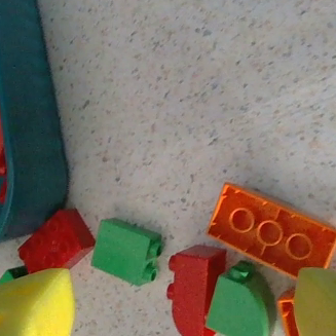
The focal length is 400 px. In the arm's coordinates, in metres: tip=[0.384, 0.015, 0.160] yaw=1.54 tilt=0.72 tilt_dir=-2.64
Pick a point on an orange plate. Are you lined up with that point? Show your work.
Orange plate: at (272, 229)
Spot straight below the gripper: (283, 237)
Offset right in the picture ~ -0.005 m
Offset up in the picture ~ 0.004 m
Picture right, in the arm's axes = (cos(yaw), sin(yaw)) = (cos(1.54), sin(1.54)) = (0.031, 1.000)
Picture up, in the arm's axes = (-sin(yaw), cos(yaw)) = (-1.000, 0.031)
Move = offset right * picture right + offset up * picture up = -0.005 * (0.031, 1.000) + 0.004 * (-1.000, 0.031) = (-0.004, -0.005) m
Goal = tip + move = (0.384, 0.015) + (-0.004, -0.005) = (0.380, 0.010) m
Distance to move = sqrt((-0.004)**2 + (-0.005)**2) = 0.006 m
Lined up (within 0.02 m)? 0.006 < 0.02, so yes
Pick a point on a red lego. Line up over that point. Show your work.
Red lego: at (57, 239)
Spot straight below the gripper: (283, 237)
Offset right in the picture ~ -0.150 m
Offset up in the picture ~ -0.006 m
Picture right, in the arm's axes = (cos(yaw), sin(yaw)) = (cos(1.54), sin(1.54)) = (0.031, 1.000)
Picture up, in the arm's axes = (-sin(yaw), cos(yaw)) = (-1.000, 0.031)
Move = offset right * picture right + offset up * picture up = -0.150 * (0.031, 1.000) + (-0.006) * (-1.000, 0.031) = (0.001, -0.150) m
Goal = tip + move = (0.384, 0.015) + (0.001, -0.150) = (0.385, -0.135) m
Distance to move = sqrt(0.001**2 + (-0.150)**2) = 0.150 m
Lined up to begin with (within 0.02 m)? 0.150 >= 0.02, so no
